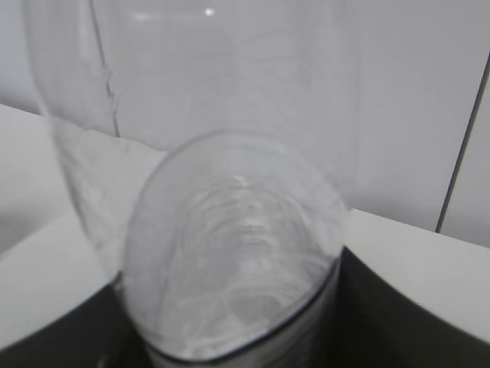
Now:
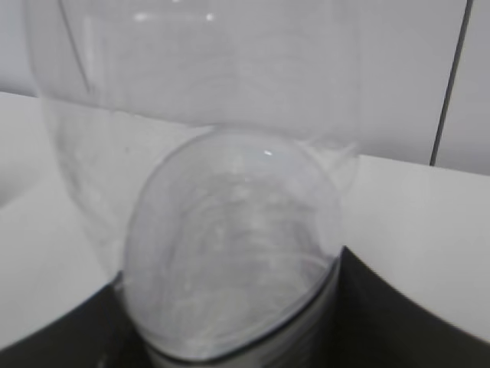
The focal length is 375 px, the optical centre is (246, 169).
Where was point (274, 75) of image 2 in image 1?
[295, 134]
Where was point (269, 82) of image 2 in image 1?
[290, 140]
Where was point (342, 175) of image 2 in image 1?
[352, 234]
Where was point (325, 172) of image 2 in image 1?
[336, 230]
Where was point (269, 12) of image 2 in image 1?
[296, 79]
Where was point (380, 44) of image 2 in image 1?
[396, 118]
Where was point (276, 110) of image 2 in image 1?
[293, 165]
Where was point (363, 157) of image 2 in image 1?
[372, 217]
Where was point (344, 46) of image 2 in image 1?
[362, 116]
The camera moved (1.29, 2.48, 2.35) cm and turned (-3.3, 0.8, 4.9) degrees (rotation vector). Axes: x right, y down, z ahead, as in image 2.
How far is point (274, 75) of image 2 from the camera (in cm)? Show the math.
Same point in image 1: (295, 134)
Lens distortion: small
Corrected for the turn = (295, 134) rotated by (3.3, -0.8, -4.9) degrees = (286, 108)
Disparity in y = 108 − 75 = 33 px
Pixels from centre = 108 − 169 = -61 px
Depth = (focal length × move down − pixels from centre × move ahead) / disparity = (375 × 2.48 − (-61) × 2.35) / 33 = (930 − (-143.35)) / 33 = 1073.35 / 33 = 32.5 cm
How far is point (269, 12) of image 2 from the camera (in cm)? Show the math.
Same point in image 1: (296, 79)
Lens distortion: small
Corrected for the turn = (296, 79) rotated by (3.3, -0.8, -4.9) degrees = (283, 52)
Disparity in y = 52 − 12 = 40 px
Pixels from centre = 52 − 169 = -117 px
Depth = (focal length × move down − pixels from centre × move ahead) / disparity = (375 × 2.48 − (-117) × 2.35) / 40 = (930 − (-274.95)) / 40 = 1204.95 / 40 = 30.1 cm
